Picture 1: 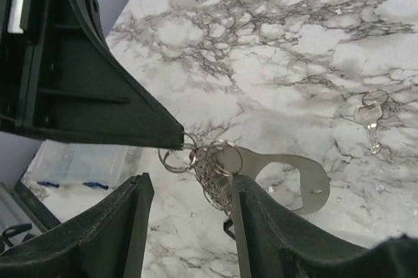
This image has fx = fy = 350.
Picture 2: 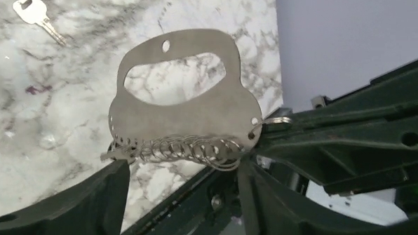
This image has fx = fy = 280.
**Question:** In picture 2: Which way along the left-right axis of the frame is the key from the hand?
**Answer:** left

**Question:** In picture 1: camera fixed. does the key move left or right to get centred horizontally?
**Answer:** left

